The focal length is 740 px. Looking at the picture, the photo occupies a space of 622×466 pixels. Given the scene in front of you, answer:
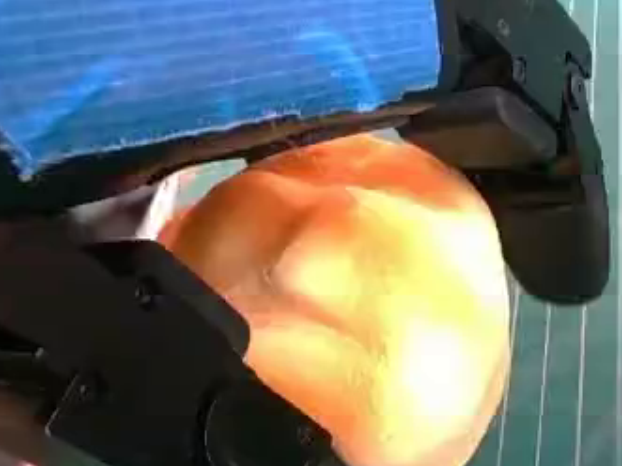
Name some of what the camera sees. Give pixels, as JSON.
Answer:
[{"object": "smooth golden bread roll", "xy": [356, 301]}]

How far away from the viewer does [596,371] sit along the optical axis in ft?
0.600

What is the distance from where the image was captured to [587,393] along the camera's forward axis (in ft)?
0.591

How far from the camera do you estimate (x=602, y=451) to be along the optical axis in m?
0.168

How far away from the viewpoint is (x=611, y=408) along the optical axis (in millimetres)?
174

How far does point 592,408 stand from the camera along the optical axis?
17.7 centimetres

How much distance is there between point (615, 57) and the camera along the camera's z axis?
0.261 m
